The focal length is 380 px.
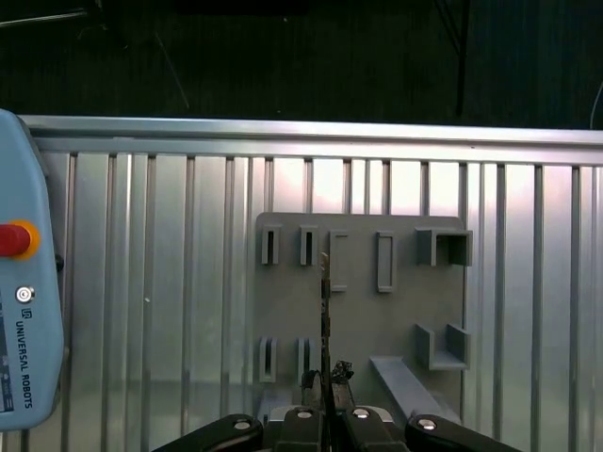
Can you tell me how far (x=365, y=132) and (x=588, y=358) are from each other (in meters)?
0.326

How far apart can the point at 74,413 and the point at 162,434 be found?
0.296ft

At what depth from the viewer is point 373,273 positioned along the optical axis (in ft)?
1.210

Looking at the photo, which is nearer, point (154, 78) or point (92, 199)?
point (92, 199)

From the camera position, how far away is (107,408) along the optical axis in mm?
370

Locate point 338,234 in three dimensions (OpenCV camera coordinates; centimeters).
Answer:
(3.7, 0.3, 35.8)

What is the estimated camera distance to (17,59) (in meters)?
1.146

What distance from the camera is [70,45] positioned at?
1.151 meters

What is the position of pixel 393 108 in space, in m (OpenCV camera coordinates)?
(0.295, -0.388, 1.181)

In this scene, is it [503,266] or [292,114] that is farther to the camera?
[292,114]

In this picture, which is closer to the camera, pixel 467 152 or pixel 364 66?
pixel 467 152

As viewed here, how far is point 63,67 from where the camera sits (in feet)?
3.775

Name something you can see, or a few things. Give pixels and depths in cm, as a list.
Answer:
- teach pendant (24, 282): 33.3 cm

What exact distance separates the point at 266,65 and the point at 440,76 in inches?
21.99

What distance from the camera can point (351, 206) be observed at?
37.6 centimetres

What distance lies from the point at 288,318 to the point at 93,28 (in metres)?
1.241

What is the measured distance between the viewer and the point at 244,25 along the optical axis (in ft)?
3.859

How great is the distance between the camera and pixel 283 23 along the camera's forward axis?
3.874ft
